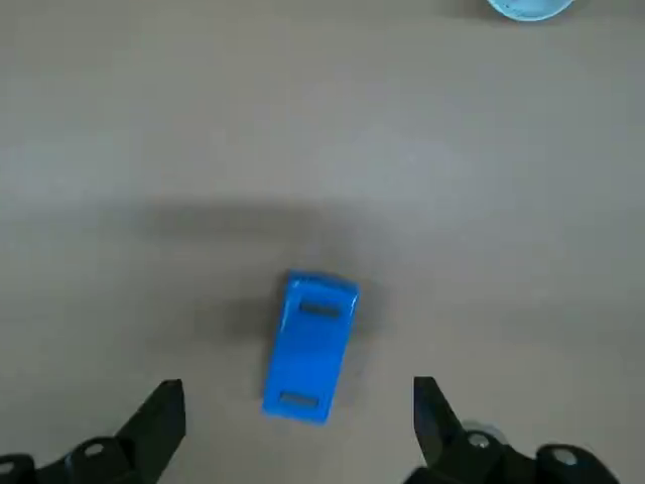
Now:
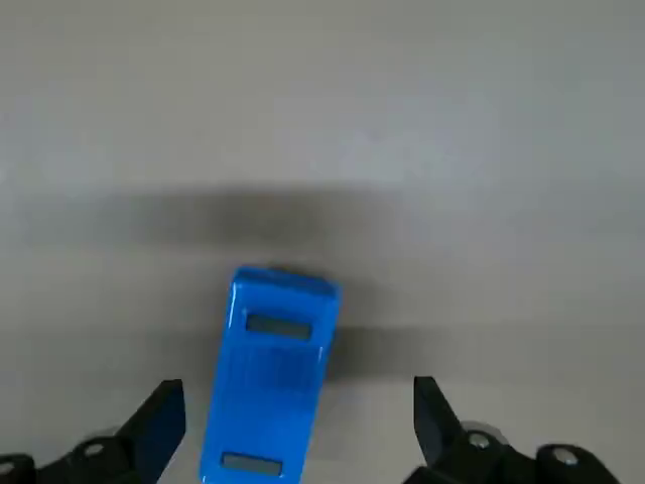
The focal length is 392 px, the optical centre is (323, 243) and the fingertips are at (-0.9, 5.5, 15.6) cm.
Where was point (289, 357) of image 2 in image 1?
[325, 330]
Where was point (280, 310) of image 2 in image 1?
[321, 300]
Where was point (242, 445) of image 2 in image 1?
[294, 385]
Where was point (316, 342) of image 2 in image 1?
[343, 321]
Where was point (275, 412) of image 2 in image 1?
[315, 366]
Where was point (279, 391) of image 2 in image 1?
[318, 352]
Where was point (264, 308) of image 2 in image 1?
[312, 299]
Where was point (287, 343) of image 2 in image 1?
[324, 322]
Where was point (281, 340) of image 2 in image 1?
[320, 319]
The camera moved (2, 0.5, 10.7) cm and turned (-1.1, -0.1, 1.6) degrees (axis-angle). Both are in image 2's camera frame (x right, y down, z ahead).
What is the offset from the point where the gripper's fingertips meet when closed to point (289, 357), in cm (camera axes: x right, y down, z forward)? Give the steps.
Match in image 1: (325, 330)
Lens distortion: small
Without the rotation = (325, 330) rotated by (1.1, 0.1, -1.6) degrees = (328, 322)
Disparity in x = 328 − 289 = 39 px
Pixels from centre = 328 − 323 = 5 px
Depth = (focal length × move right − pixels from centre × move ahead) ÷ disparity = (392 × 2 − 5 × 10.7) ÷ 39 = (784 − 53.5) ÷ 39 = 730.5 ÷ 39 = 18.7 cm
Right of the camera = (x − centre x) × depth ÷ focal length = (289 − 323) × 18.7 ÷ 392 = -1.6 cm
Down from the camera = (y − centre y) × depth ÷ focal length = (357 − 243) × 18.7 ÷ 392 = 5.4 cm
Offset = (right, down, depth) − fingertips = (-1.6, 5.4, 18.7) − (-0.9, 5.5, 15.6) = (-0.7, -0.1, 3.1) cm
Between the fingers? no
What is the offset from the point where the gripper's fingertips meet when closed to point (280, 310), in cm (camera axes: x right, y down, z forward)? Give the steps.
Match in image 1: (321, 300)
Lens distortion: small
Without the rotation = (321, 300) rotated by (1.1, 0.1, -1.6) degrees = (323, 292)
Disparity in x = 323 − 280 = 43 px
Pixels from centre = 323 − 323 = 0 px
Depth = (focal length × move right − pixels from centre × move ahead) ÷ disparity = (392 × 2 − 0 × 10.7) ÷ 43 = (784 − 0) ÷ 43 = 784 ÷ 43 = 18.2 cm
Right of the camera = (x − centre x) × depth ÷ focal length = (280 − 323) × 18.2 ÷ 392 = -2.0 cm
Down from the camera = (y − centre y) × depth ÷ focal length = (310 − 243) × 18.2 ÷ 392 = 3.1 cm
Offset = (right, down, depth) − fingertips = (-2.0, 3.1, 18.2) − (-0.9, 5.5, 15.6) = (-1.1, -2.4, 2.6) cm
Between the fingers? no
